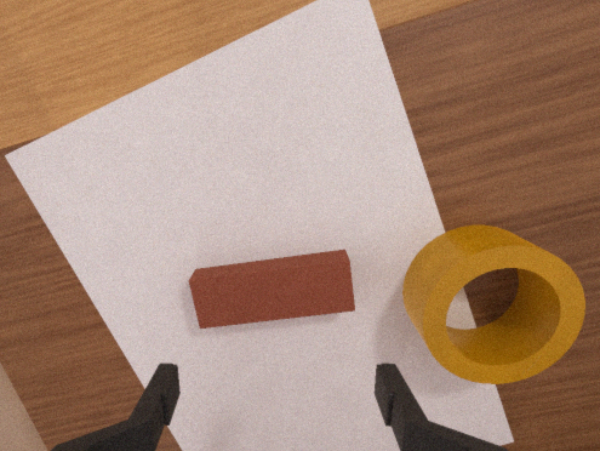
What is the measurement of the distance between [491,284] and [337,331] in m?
0.131

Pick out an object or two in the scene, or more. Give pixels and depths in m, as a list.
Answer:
- block (273, 289): 0.288 m

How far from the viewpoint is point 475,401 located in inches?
13.84

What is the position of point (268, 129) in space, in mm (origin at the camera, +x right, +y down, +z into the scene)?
(-25, -72, 277)

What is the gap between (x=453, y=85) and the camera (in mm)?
276

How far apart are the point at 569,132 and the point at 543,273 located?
4.21 inches

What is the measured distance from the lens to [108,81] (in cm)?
85.2

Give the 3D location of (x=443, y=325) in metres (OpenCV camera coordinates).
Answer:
(0.099, 0.070, 0.274)

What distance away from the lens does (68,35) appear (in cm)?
82.0

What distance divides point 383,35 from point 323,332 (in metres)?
0.237

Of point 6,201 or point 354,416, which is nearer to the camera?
point 6,201

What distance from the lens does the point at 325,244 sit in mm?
305

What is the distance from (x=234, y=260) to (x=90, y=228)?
0.122 metres

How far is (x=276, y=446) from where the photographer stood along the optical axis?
14.22 inches

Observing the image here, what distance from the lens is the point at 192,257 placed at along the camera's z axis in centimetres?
30.4

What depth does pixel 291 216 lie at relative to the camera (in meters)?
0.297

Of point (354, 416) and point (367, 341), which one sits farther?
point (354, 416)
